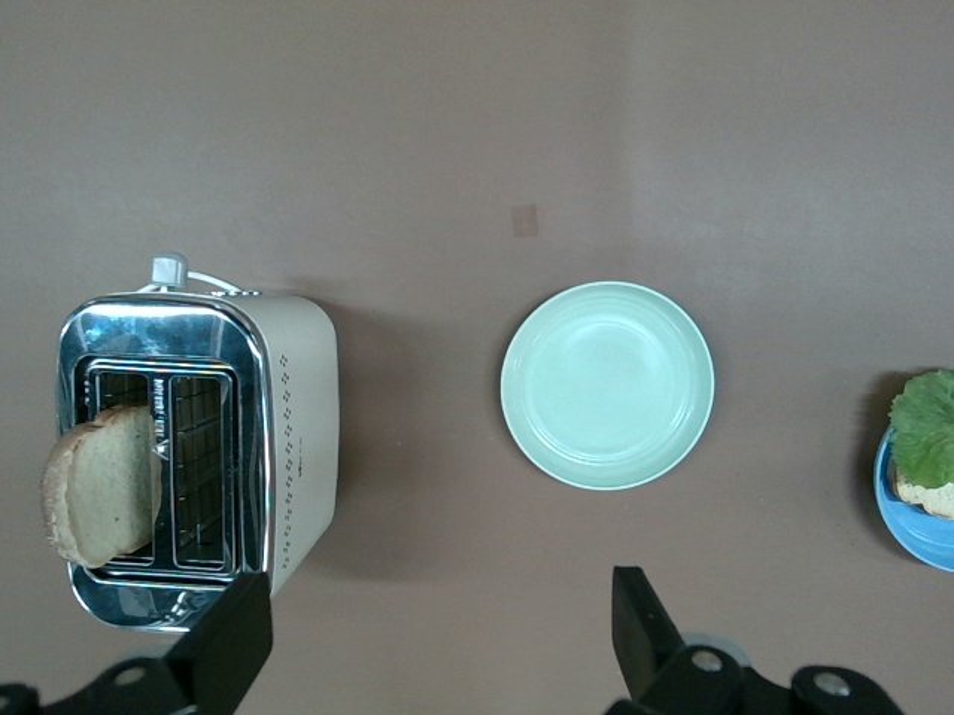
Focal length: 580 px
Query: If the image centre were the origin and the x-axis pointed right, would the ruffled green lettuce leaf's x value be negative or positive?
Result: positive
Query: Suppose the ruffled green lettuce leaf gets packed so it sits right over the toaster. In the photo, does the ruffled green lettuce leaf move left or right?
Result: left
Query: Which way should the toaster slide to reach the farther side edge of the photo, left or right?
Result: right
